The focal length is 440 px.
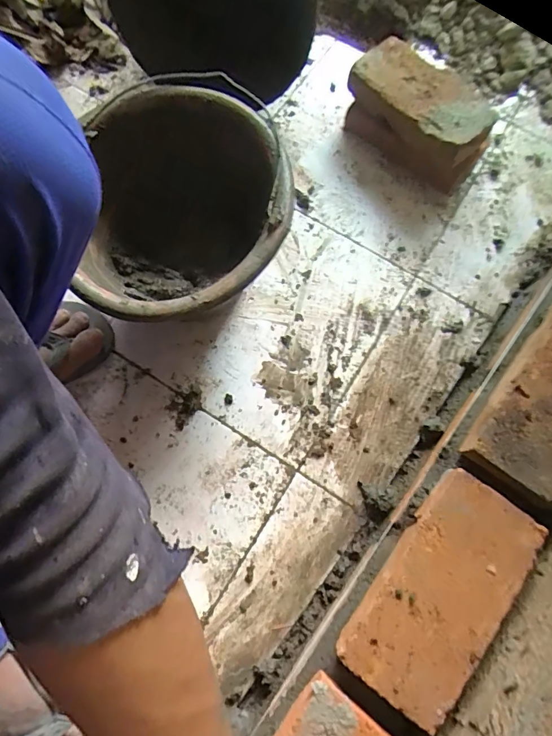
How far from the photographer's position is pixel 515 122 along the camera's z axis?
0.673m

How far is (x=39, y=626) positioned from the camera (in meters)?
0.182

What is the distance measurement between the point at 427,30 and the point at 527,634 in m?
0.857

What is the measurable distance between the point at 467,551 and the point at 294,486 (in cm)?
20.1

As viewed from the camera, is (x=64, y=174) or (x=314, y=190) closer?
(x=64, y=174)

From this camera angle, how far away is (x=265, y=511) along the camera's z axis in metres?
0.511

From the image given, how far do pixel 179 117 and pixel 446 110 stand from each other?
34.5 centimetres

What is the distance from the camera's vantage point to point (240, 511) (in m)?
0.510

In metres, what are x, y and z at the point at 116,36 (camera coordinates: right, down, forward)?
(-0.238, -0.493, 0.660)

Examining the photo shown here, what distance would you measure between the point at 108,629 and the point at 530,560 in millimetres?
344

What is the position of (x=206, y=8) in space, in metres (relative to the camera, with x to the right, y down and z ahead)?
(-0.091, -0.476, 0.585)

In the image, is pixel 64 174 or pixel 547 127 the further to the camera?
pixel 547 127

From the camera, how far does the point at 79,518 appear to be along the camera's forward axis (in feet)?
0.586

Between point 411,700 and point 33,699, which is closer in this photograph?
point 411,700

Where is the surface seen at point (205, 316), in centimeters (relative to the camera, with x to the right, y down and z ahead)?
(-9.2, -6.7, 57.7)

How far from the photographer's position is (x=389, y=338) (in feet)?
1.861

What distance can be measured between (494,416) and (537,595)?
153mm

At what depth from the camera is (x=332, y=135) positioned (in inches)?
26.27

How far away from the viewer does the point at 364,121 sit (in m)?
0.626

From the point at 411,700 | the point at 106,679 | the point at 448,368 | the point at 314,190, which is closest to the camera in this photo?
the point at 106,679

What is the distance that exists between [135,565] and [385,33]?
30.83 inches

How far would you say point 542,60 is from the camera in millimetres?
690

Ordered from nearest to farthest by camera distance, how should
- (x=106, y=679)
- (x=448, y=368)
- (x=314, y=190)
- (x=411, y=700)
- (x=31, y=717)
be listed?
(x=106, y=679), (x=411, y=700), (x=31, y=717), (x=448, y=368), (x=314, y=190)
